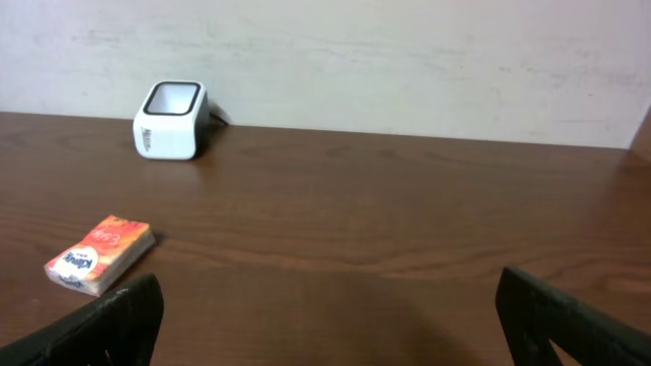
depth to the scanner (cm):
50
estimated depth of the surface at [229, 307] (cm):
28
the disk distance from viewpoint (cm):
not in frame
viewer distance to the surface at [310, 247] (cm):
35
